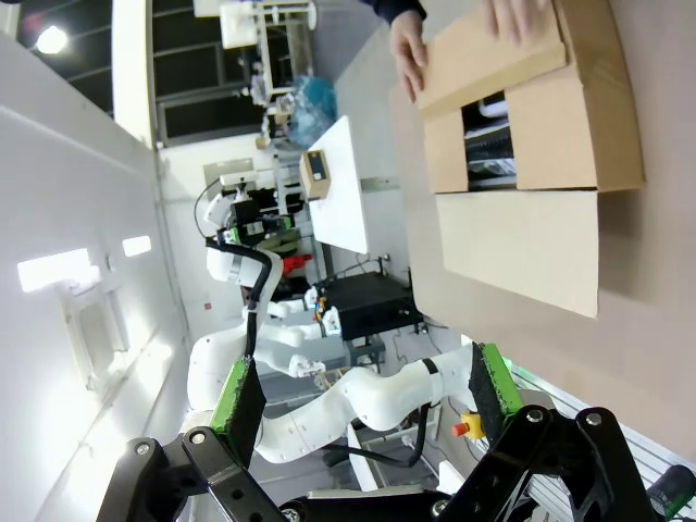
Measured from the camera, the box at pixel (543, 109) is 0.36 meters away.
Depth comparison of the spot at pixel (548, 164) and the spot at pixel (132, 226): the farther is the spot at pixel (132, 226).
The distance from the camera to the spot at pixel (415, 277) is 1.05 meters.
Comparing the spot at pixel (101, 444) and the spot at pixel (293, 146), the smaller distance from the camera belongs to the spot at pixel (101, 444).
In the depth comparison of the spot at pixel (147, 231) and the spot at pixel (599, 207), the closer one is the spot at pixel (599, 207).
